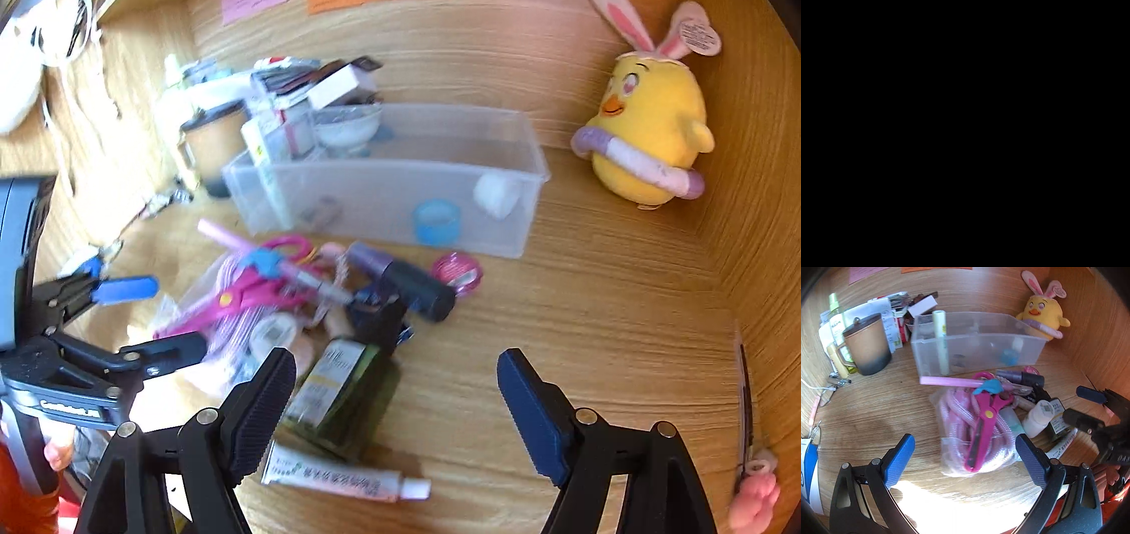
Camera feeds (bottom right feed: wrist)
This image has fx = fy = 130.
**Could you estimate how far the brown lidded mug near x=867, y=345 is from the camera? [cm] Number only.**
16.0

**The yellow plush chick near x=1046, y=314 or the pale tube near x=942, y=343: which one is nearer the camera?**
pale tube

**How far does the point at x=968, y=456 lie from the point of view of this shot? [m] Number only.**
0.100

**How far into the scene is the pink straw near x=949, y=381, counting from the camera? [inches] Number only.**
5.3

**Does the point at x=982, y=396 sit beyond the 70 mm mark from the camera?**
yep

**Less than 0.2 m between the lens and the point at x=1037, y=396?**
yep

